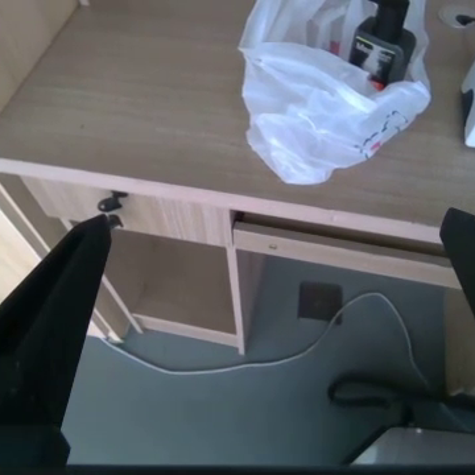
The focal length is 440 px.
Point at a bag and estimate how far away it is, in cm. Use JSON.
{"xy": [326, 120], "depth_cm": 43.9}
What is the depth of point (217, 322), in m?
1.050
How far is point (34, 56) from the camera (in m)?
0.614
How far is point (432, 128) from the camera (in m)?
0.538
